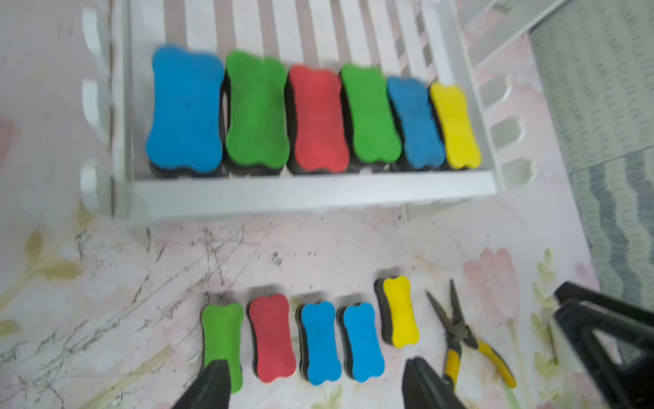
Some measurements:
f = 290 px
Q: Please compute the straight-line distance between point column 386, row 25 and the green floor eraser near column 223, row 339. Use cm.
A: Approximately 30.3 cm.
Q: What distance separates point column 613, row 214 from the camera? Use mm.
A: Close to 572 mm.
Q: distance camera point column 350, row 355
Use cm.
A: About 30.4 cm.
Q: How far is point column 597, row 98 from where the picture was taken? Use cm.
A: 59.7 cm from the camera.
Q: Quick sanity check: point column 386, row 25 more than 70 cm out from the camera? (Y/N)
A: N
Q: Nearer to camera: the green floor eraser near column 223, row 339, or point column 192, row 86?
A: Going with point column 192, row 86.
